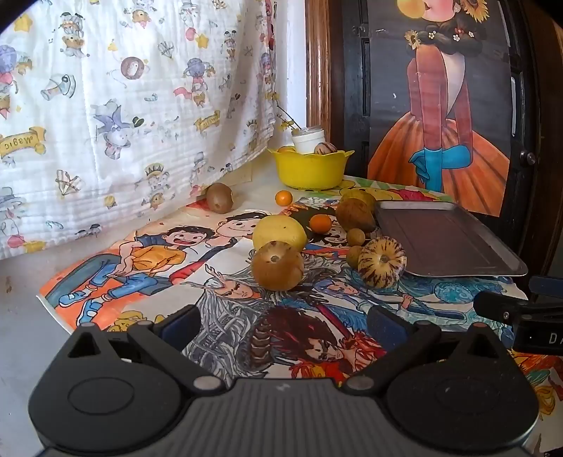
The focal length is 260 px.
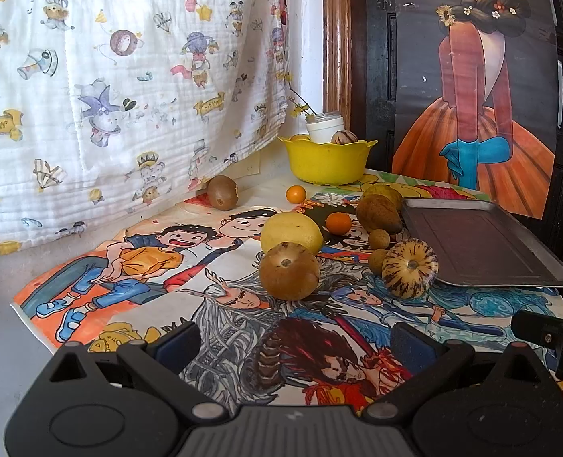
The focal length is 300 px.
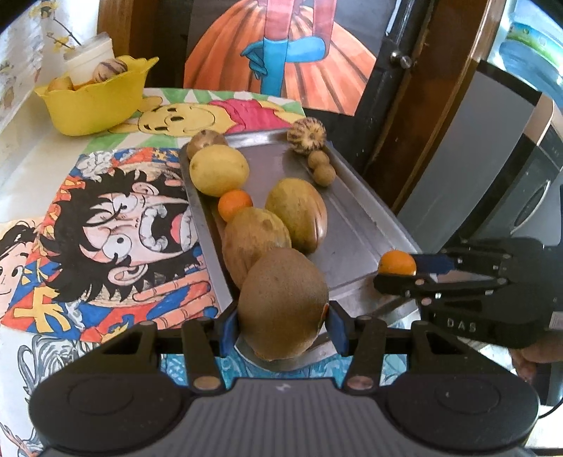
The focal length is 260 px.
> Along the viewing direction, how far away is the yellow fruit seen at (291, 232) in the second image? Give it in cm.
27.7 centimetres
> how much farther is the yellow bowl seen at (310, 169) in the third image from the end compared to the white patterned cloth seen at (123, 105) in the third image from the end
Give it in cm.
34.1 centimetres
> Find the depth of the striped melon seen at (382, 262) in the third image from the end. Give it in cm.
23.6 centimetres
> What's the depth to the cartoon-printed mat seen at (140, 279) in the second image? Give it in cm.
27.1 centimetres
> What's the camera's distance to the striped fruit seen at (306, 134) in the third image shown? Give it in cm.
31.5 centimetres
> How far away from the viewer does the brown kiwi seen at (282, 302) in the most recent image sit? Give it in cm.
12.4 centimetres
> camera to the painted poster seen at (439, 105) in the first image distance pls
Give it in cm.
73.2 centimetres
